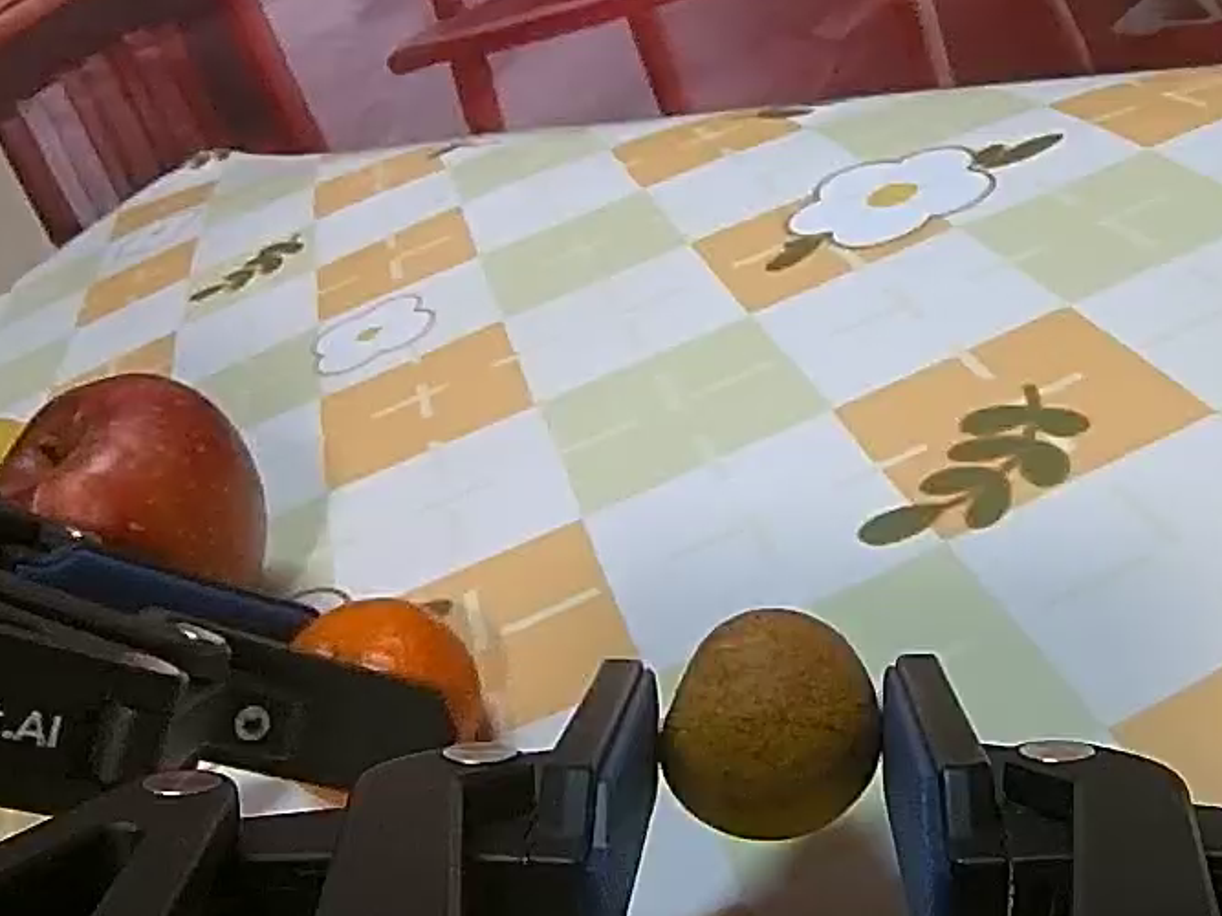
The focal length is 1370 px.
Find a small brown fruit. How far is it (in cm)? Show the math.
Position in the image: (775, 724)
Endpoints: (725, 830), (827, 625)
Size in the image = sqrt((827 - 725)^2 + (830 - 625)^2) = 229 px
Real size ≈ 2.5 cm
Depth = focal length * real size / size in the image = 1370 * 2.5 / 229 = 15.0 cm
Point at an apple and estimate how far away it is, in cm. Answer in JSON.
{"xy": [134, 460], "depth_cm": 24.4}
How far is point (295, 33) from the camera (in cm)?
84.9
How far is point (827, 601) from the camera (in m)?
0.23
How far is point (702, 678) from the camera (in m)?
0.14
